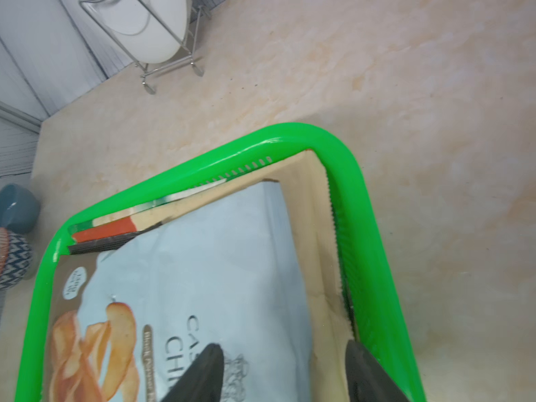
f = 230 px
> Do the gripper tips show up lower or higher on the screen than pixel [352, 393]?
The gripper tips are higher in the picture.
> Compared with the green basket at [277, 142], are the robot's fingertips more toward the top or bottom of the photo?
The robot's fingertips are closer to the bottom edge than the green basket at [277, 142].
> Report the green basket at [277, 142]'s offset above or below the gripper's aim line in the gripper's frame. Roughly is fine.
Go 6 centimeters up.
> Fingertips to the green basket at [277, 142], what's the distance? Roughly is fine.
My estimate: 14 centimeters.
